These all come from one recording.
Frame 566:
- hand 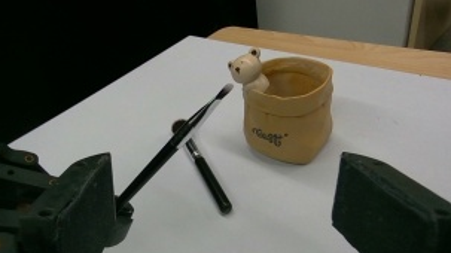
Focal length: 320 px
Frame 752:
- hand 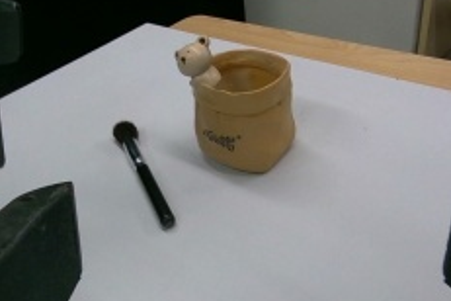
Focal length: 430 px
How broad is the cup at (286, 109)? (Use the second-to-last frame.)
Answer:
74 mm
